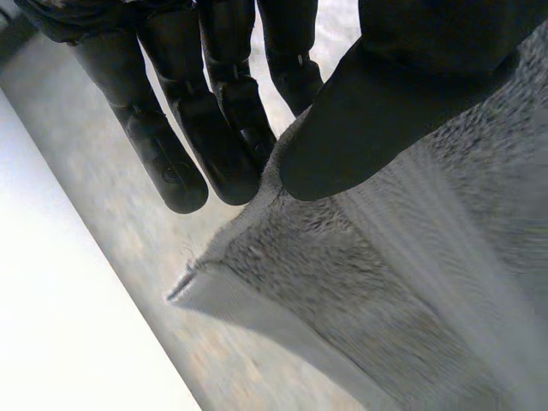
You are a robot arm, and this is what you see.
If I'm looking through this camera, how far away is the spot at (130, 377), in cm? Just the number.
57

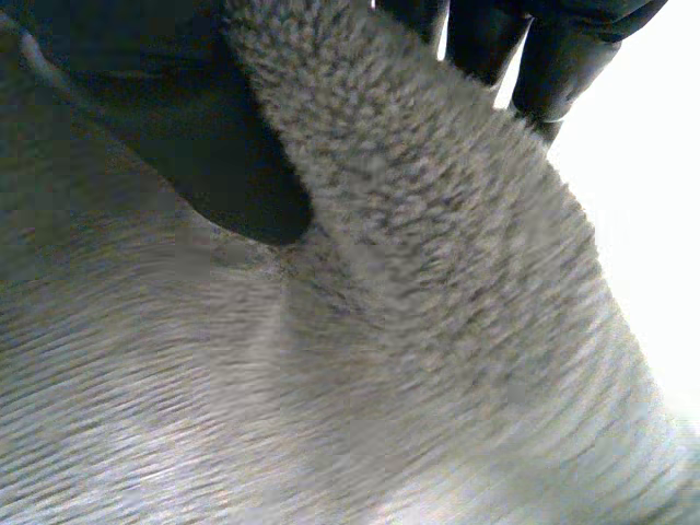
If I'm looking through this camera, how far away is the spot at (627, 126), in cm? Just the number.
54

